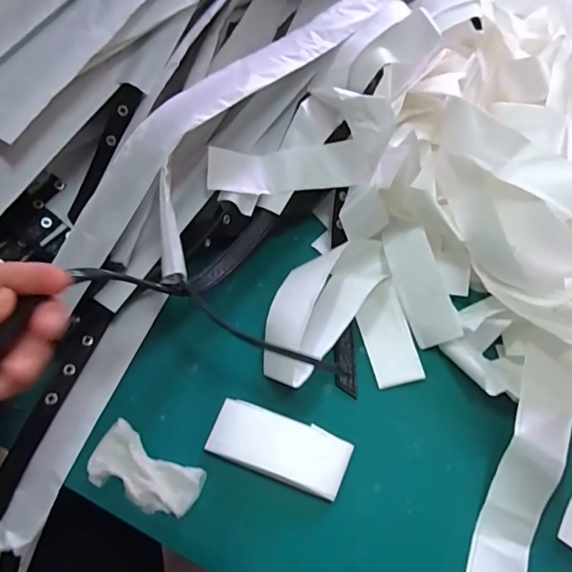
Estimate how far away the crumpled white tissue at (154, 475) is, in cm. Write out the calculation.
Endpoints: (98, 444), (193, 505)
True size ~ 9.3 cm
Size in the image = sqrt((193 - 98)**2 + (505 - 444)**2) = 113 px
Focal length ~ 470 px
Depth = focal length * true size / size in the image = 470 * 9.3 / 113 = 38.7 cm
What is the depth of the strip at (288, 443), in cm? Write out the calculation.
Endpoints: (216, 420), (345, 473)
True size ~ 12.0 cm
Size in the image = sqrt((345 - 216)**2 + (473 - 420)**2) = 139 px
Depth = focal length * true size / size in the image = 470 * 12.0 / 139 = 40.6 cm
